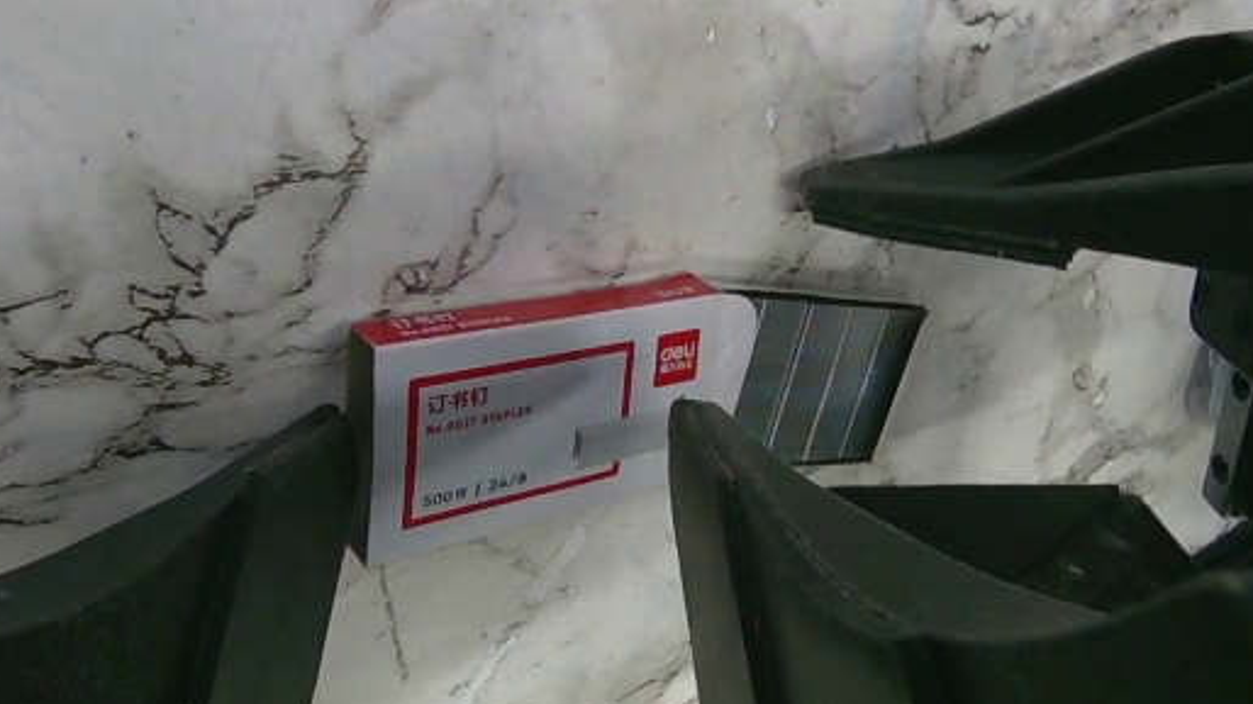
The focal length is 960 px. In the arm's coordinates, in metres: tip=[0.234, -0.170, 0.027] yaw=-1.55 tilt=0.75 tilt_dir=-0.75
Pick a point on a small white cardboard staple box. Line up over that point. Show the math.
Small white cardboard staple box: pixel (500, 417)
Where the gripper would land: (487, 405)
Error right in the image ~ 0.002 m
Error up in the image ~ -0.003 m
Image right, in the arm's axes = (cos(yaw), sin(yaw)) = (cos(-1.55), sin(-1.55)) = (0.021, -1.000)
Image up, in the arm's axes = (-sin(yaw), cos(yaw)) = (1.000, 0.021)
Move = error right * image right + error up * image up = 0.002 * (0.021, -1.000) + (-0.003) * (1.000, 0.021) = (-0.003, -0.002) m
New position = tip + move = (0.234, -0.170) + (-0.003, -0.002) = (0.231, -0.172) m
Length of the move = sqrt((-0.003)**2 + (-0.002)**2) = 0.004 m
Lined up to begin with (within 0.02 m)? 0.004 < 0.02, so yes
